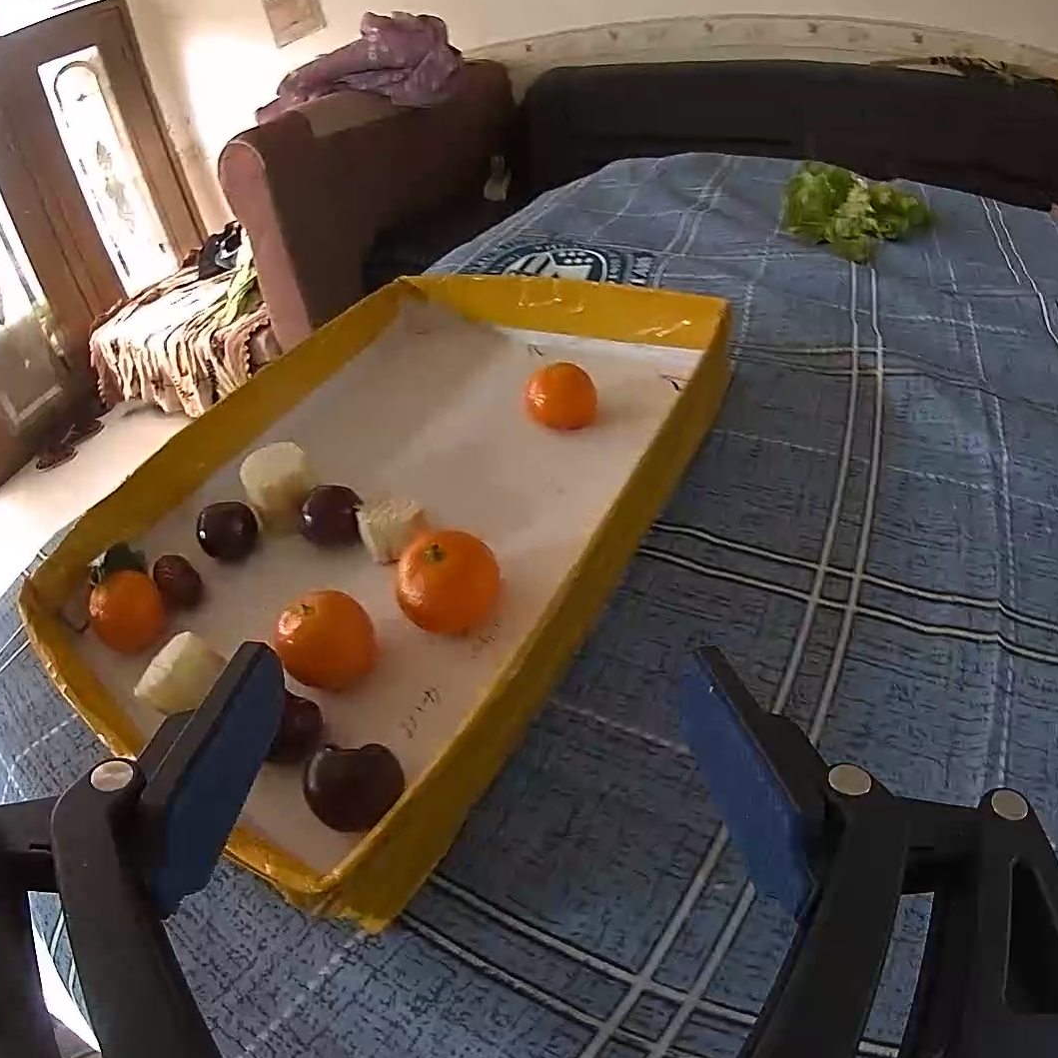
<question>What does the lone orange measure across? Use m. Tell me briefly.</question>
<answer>0.035m, roughly.</answer>
